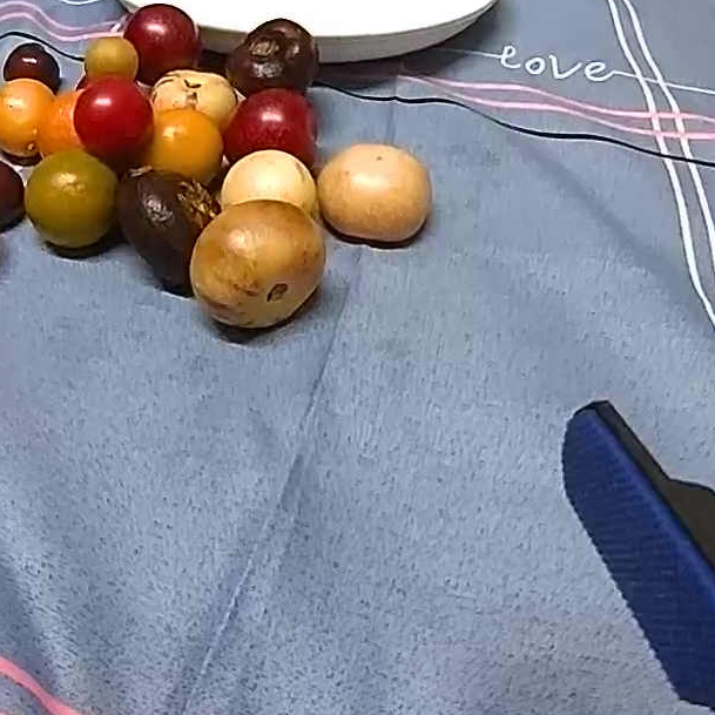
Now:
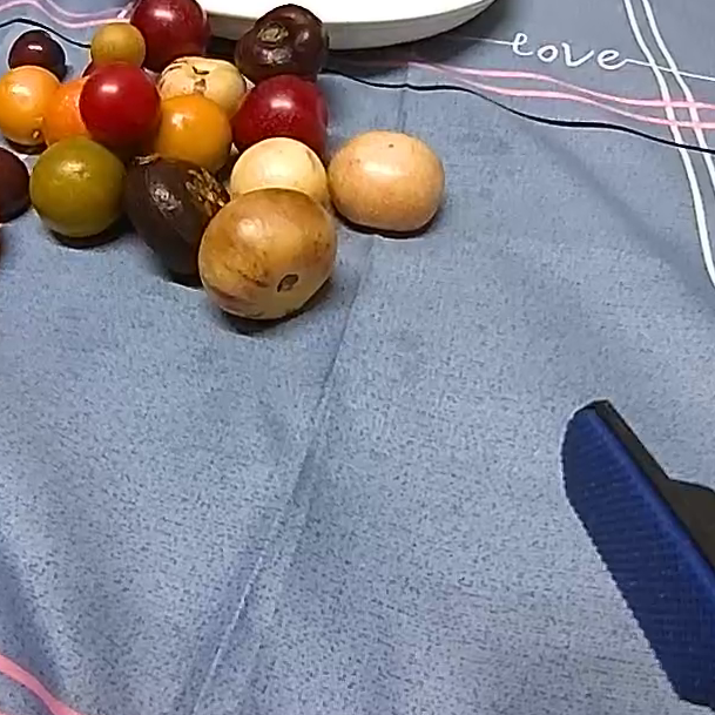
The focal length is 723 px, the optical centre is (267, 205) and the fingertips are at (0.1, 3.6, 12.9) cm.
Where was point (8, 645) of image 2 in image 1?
[5, 645]
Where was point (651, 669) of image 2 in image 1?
[636, 670]
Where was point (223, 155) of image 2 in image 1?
[214, 167]
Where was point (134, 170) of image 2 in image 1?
[127, 182]
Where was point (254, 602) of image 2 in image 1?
[243, 604]
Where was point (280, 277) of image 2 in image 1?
[270, 286]
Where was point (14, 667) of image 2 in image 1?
[11, 666]
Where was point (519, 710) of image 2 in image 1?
[504, 709]
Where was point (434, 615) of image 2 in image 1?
[421, 617]
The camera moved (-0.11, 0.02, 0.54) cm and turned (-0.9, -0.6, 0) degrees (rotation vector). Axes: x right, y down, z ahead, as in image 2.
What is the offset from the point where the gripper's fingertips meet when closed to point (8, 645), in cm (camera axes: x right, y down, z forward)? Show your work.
Match in image 1: (5, 645)
Lens distortion: too large to triangulate
Depth by eye: about 14.3 cm
Right of the camera: about -6.2 cm
Down from the camera: about 10.6 cm
Offset = (right, down, depth) - fingertips = (-6.2, 10.6, 14.3) - (0.1, 3.6, 12.9) = (-6.3, 7.0, 1.4) cm
Would the fingertips close on that exact spot? no
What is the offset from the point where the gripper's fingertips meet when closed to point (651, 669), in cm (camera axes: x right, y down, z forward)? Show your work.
Match in image 1: (636, 670)
Lens distortion: too large to triangulate
Depth by eye: about 13.8 cm
Right of the camera: about 9.9 cm
Down from the camera: about 12.0 cm
Offset = (right, down, depth) - fingertips = (9.9, 12.0, 13.8) - (0.1, 3.6, 12.9) = (9.8, 8.4, 0.9) cm
Would the fingertips close on that exact spot? no
